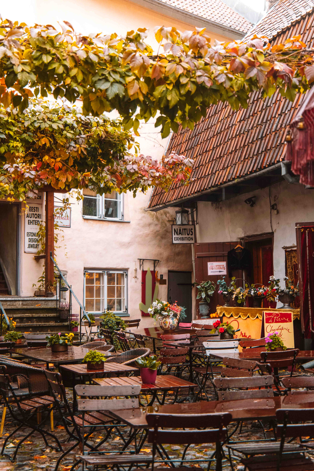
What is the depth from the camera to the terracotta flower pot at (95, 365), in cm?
533.2
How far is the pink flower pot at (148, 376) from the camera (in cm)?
475.0
